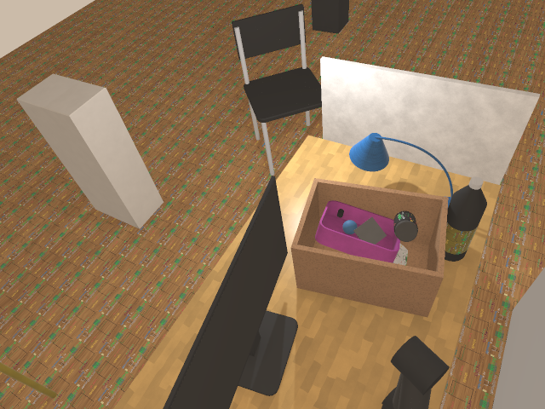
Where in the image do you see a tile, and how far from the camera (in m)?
(370, 232), 1.138 m

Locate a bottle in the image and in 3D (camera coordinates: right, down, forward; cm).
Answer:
(463, 219), at (51.2, 4.0, 107.2)

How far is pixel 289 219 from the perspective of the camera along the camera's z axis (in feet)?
4.611

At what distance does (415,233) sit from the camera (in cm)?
103.7

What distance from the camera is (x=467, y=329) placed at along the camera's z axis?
1.831 m

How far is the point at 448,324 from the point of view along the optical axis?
1103 millimetres

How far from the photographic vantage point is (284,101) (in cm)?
235.0

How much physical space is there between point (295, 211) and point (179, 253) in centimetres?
110.7

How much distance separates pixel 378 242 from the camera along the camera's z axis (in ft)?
3.876

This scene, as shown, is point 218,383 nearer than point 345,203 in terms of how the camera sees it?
Yes

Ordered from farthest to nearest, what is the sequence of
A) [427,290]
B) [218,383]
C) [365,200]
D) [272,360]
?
1. [365,200]
2. [272,360]
3. [427,290]
4. [218,383]

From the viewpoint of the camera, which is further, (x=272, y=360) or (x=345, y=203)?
(x=345, y=203)

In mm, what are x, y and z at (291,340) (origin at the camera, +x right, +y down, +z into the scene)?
(53, 379, 1116)

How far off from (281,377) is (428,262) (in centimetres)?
54.1

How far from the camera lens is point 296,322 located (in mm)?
1148

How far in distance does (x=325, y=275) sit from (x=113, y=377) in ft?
4.369

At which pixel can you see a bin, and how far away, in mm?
(351, 242), 1086 mm

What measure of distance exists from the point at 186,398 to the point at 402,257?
29.98 inches

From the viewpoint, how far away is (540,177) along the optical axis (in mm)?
2341

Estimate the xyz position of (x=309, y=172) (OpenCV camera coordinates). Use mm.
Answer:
(143, -123, 1541)

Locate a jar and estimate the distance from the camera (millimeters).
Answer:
[405,226], 1040 millimeters
